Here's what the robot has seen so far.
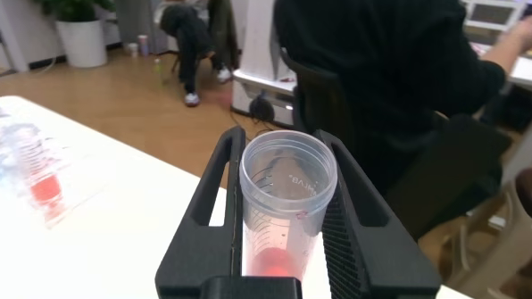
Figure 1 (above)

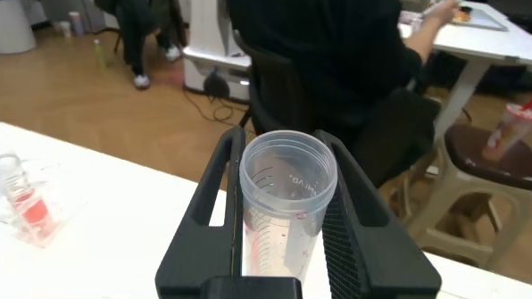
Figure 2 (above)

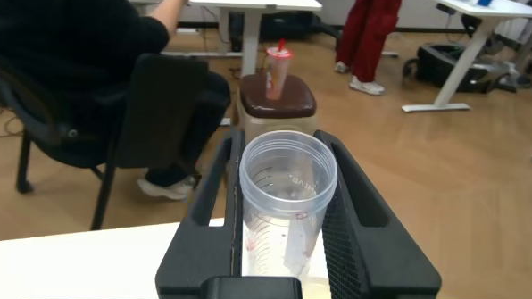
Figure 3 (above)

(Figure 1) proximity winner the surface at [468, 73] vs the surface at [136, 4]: the surface at [468, 73]
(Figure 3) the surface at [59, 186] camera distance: 125.9 cm
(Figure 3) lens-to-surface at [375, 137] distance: 181.3 cm
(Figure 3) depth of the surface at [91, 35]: 59.0 cm
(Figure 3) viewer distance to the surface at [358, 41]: 227.4 cm
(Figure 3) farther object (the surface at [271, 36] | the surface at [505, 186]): the surface at [271, 36]
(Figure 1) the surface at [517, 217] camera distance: 88.6 cm
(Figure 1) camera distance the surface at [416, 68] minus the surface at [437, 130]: -9.9 cm
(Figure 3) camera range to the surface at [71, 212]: 117.3 cm
